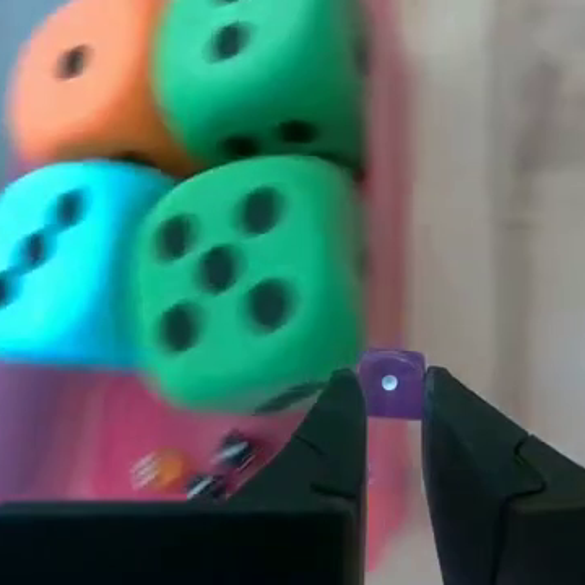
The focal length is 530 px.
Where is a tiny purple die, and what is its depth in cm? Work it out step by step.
Location: (392, 368)
Edge pixels: (388, 416), (392, 350)
Size in pixels = √((392 − 388)² + (416 − 350)²) = 66 px
Real size ≈ 1.3 cm
Depth = focal length × real size / size in pixels = 530 × 1.3 / 66 = 10.4 cm
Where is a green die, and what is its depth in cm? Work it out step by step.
Location: (247, 281)
Edge pixels: (240, 161), (253, 411)
Size in pixels = √((253 − 240)² + (411 − 161)²) = 250 px
Real size ≈ 8.5 cm
Depth = focal length × real size / size in pixels = 530 × 8.5 / 250 = 18.0 cm
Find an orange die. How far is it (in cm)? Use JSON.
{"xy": [80, 99], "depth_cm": 22.0}
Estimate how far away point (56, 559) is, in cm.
3.6
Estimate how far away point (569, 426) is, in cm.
19.5
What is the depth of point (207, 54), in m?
0.200
